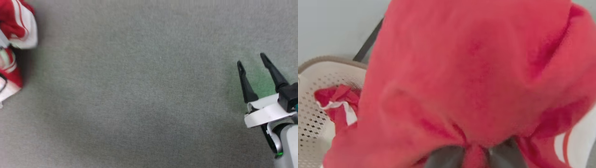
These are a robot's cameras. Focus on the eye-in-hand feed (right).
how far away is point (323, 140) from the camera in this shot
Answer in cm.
63cm or so.
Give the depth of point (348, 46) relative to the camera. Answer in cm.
Its depth is about 65cm.
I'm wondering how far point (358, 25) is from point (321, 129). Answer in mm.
roughly 280mm
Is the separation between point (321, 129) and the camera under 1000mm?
Yes.
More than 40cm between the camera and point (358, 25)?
Yes.
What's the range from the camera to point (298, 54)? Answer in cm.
It's about 54cm away.
